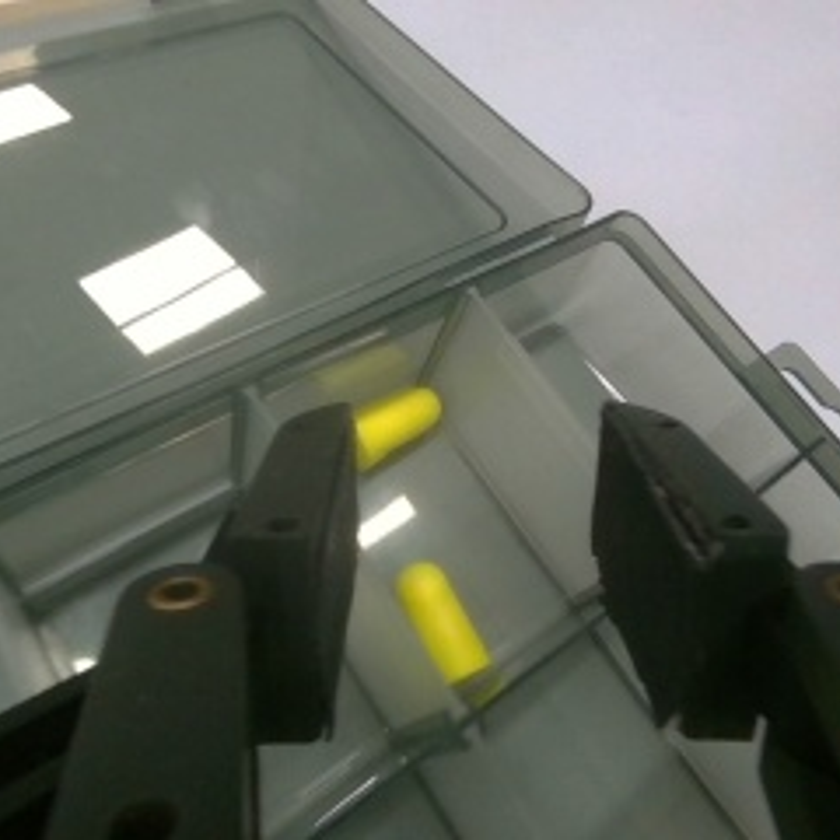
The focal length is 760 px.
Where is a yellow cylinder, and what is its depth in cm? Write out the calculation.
Location: (425, 589)
Edges: (410, 565), (469, 672)
Size in the image = sqrt((469 - 410)^2 + (672 - 565)^2) = 122 px
Real size ≈ 2.3 cm
Distance = focal length * real size / size in the image = 760 * 2.3 / 122 = 14.3 cm
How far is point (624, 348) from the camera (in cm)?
18.7
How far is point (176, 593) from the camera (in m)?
0.068
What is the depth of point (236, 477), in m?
0.156
